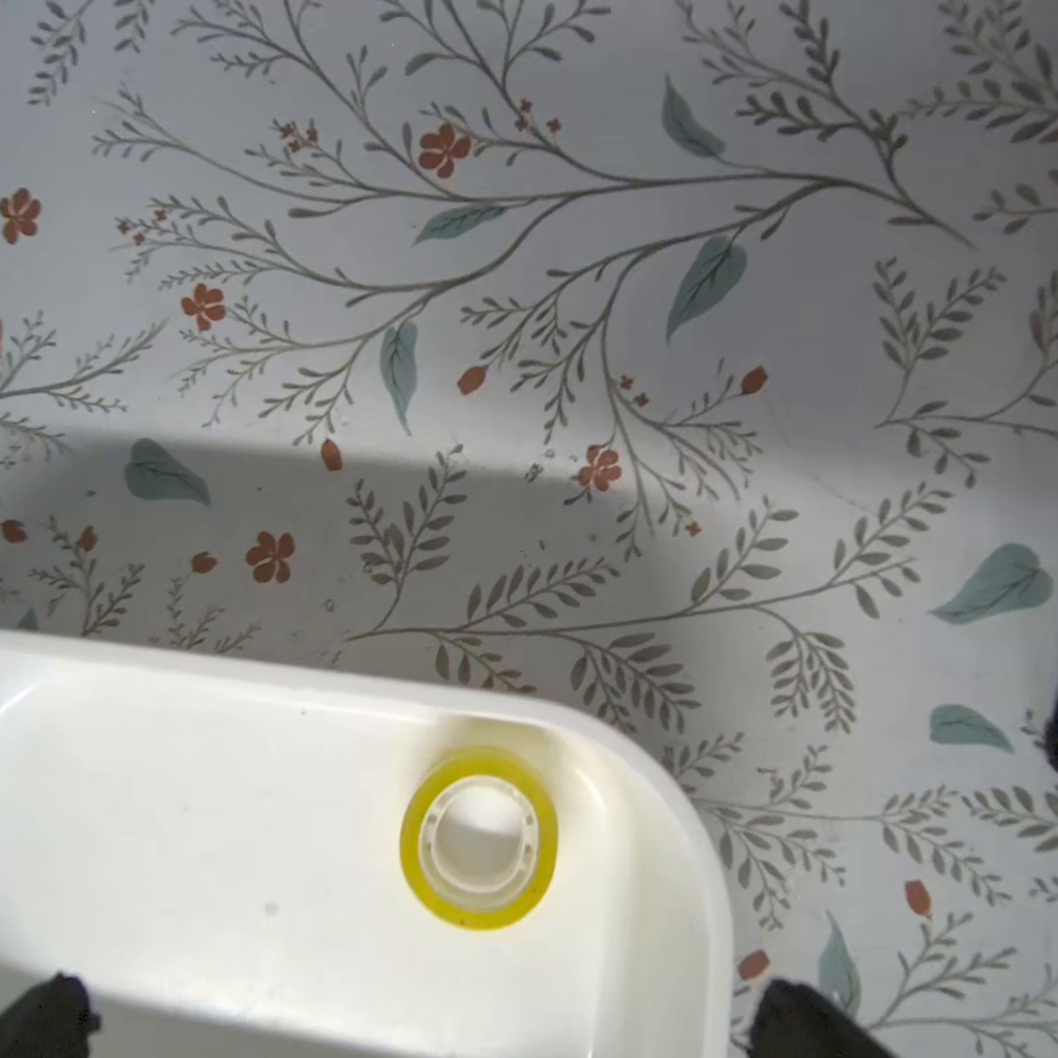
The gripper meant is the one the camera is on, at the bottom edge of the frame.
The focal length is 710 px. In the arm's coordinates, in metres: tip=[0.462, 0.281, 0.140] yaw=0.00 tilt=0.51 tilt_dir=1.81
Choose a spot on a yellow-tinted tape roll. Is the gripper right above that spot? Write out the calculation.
Yellow-tinted tape roll: at (470, 764)
Going straight down, the gripper lands at: (488, 811)
Gap right in the picture ≈ -0.005 m
Gap up in the picture ≈ 0.015 m
Picture right, in the arm's axes = (cos(yaw), sin(yaw)) = (cos(0.00), sin(0.00)) = (1.000, 0.000)
Picture up, in the arm's axes = (-sin(yaw), cos(yaw)) = (0.000, 1.000)
Move = gap right × picture right + gap up × picture up = -0.005 × (1.000, 0.000) + 0.015 × (0.000, 1.000) = (-0.005, 0.015) m
Goal = tip + move = (0.462, 0.281) + (-0.005, 0.015) = (0.457, 0.296) m
Length of the move = √((-0.005)² + 0.015²) = 0.016 m
Lined up (within 0.02 m)? 0.016 < 0.02, so yes
